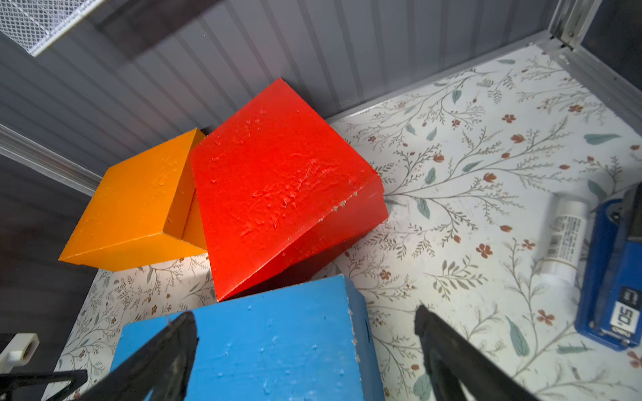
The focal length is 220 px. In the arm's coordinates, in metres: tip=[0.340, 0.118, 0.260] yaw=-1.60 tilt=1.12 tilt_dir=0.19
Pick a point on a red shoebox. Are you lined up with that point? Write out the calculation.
Red shoebox: pixel (291, 192)
Spot straight below the gripper: (392, 352)
Error right in the picture ≈ -0.088 m
Error up in the picture ≈ 0.172 m
Picture right, in the arm's axes = (cos(yaw), sin(yaw)) = (cos(-1.60), sin(-1.60)) = (-0.029, -1.000)
Picture up, in the arm's axes = (-sin(yaw), cos(yaw)) = (1.000, -0.029)
Move = error right × picture right + error up × picture up = -0.088 × (-0.029, -1.000) + 0.172 × (1.000, -0.029) = (0.175, 0.083) m
Target = tip + move = (0.340, 0.118) + (0.175, 0.083) = (0.515, 0.201) m
Distance to move = √(0.175² + 0.083²) = 0.194 m
Lined up (within 0.02 m)? 0.194 ≥ 0.02, so no
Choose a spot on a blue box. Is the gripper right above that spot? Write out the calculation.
Blue box: pixel (286, 344)
Spot straight below the gripper: (392, 352)
Error right in the picture ≈ -0.085 m
Error up in the picture ≈ 0.003 m
Picture right, in the arm's axes = (cos(yaw), sin(yaw)) = (cos(-1.60), sin(-1.60)) = (-0.029, -1.000)
Picture up, in the arm's axes = (-sin(yaw), cos(yaw)) = (1.000, -0.029)
Move = error right × picture right + error up × picture up = -0.085 × (-0.029, -1.000) + 0.003 × (1.000, -0.029) = (0.005, 0.085) m
Target = tip + move = (0.340, 0.118) + (0.005, 0.085) = (0.345, 0.203) m
Distance to move = √(0.005² + 0.085²) = 0.085 m
Lined up (within 0.02 m)? 0.085 ≥ 0.02, so no
